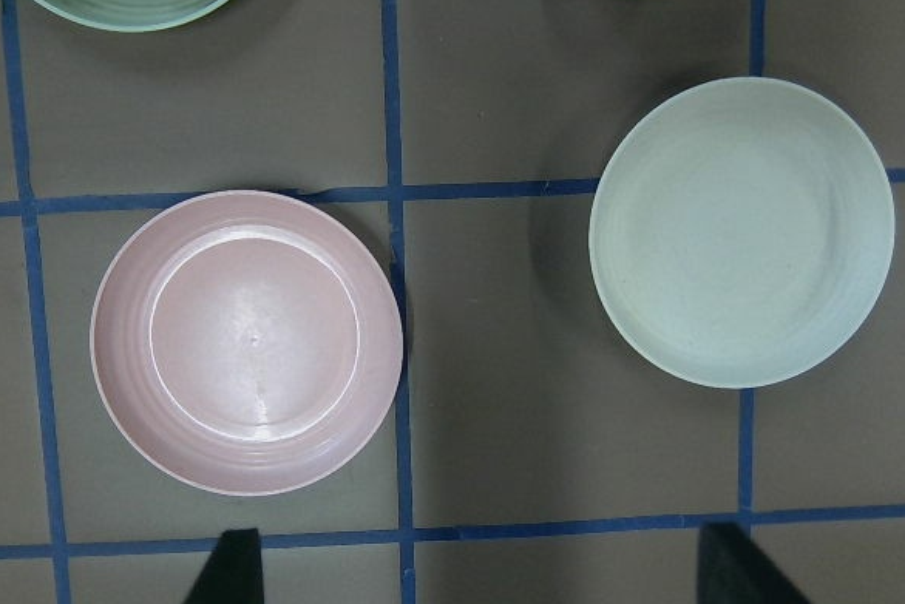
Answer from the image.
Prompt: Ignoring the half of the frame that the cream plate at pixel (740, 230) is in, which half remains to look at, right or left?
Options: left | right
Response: left

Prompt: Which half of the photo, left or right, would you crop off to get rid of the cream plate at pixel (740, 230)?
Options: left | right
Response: right

